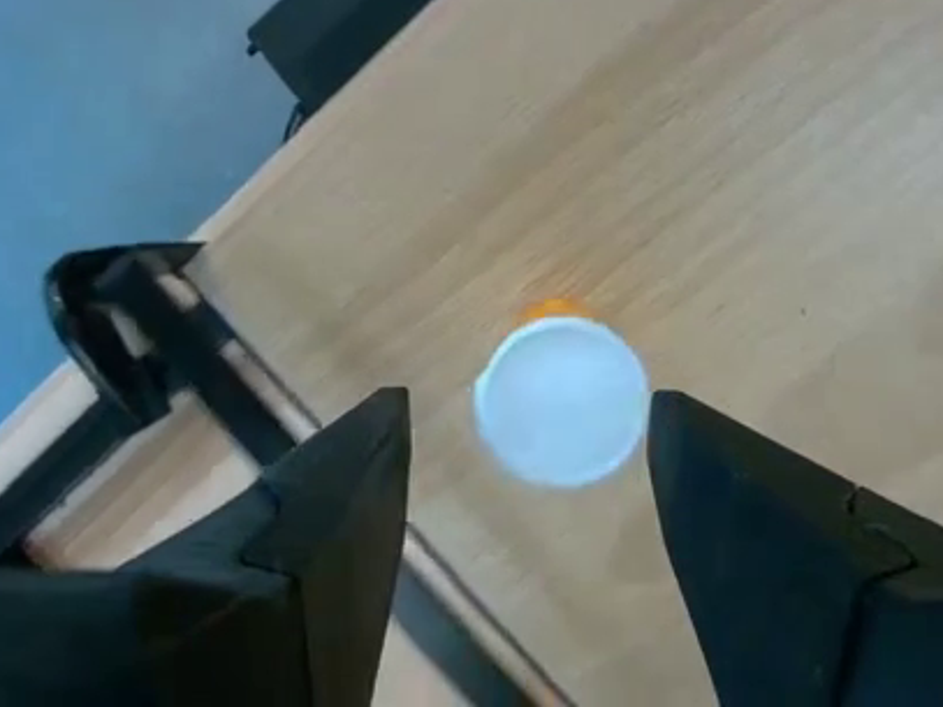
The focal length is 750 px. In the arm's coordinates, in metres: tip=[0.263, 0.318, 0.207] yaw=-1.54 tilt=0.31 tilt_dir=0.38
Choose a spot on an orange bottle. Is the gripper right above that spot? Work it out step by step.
Orange bottle: at (557, 404)
Going straight down, the gripper lands at: (546, 416)
Gap right in the picture ≈ 0.002 m
Gap up in the picture ≈ 0.002 m
Picture right, in the arm's axes = (cos(yaw), sin(yaw)) = (cos(-1.54), sin(-1.54)) = (0.031, -1.000)
Picture up, in the arm's axes = (-sin(yaw), cos(yaw)) = (1.000, 0.031)
Move = gap right · picture right + gap up · picture up = 0.002 · (0.031, -1.000) + 0.002 · (1.000, 0.031) = (0.002, -0.002) m
Target = tip + move = (0.263, 0.318) + (0.002, -0.002) = (0.265, 0.316) m
Length of the move = √(0.002² + (-0.002)²) = 0.003 m
Lined up (within 0.02 m)? 0.003 < 0.02, so yes
